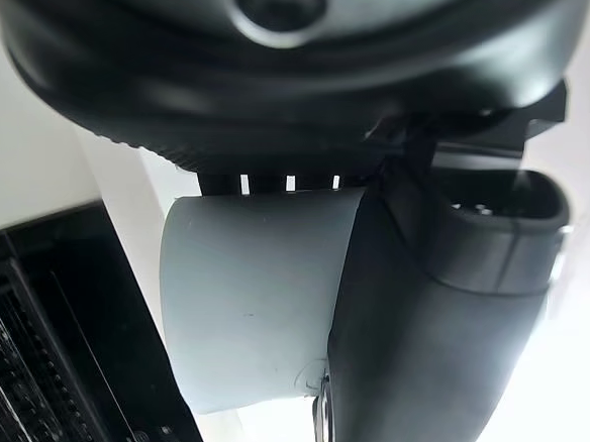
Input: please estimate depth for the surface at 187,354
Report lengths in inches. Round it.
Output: 3 inches
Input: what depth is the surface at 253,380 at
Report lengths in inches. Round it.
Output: 3 inches
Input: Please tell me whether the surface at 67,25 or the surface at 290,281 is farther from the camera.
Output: the surface at 290,281
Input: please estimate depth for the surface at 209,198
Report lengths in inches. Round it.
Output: 4 inches
